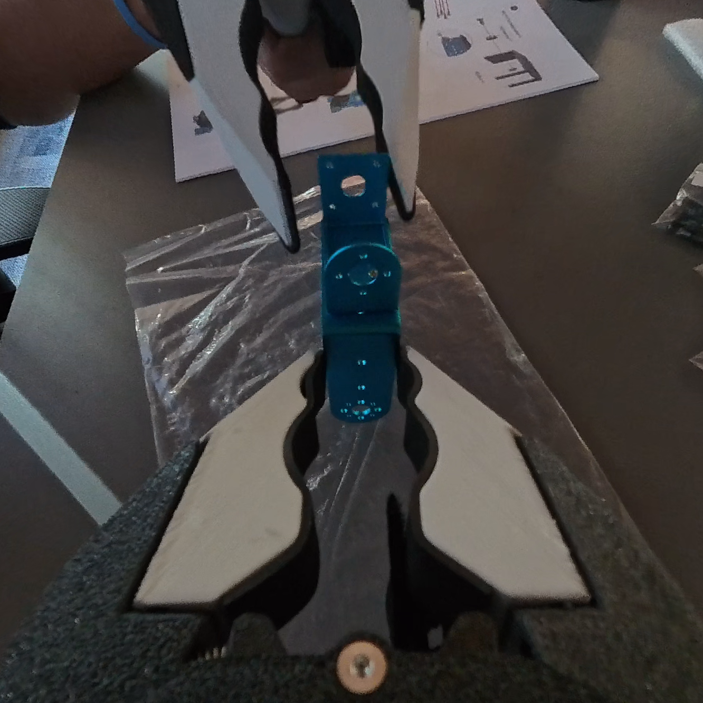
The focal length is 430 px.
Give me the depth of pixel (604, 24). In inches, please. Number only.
13.0
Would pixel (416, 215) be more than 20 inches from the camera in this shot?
No
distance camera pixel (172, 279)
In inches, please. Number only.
9.8
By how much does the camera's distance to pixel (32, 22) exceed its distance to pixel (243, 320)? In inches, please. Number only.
3.3
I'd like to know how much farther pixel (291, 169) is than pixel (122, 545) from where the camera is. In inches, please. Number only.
8.6
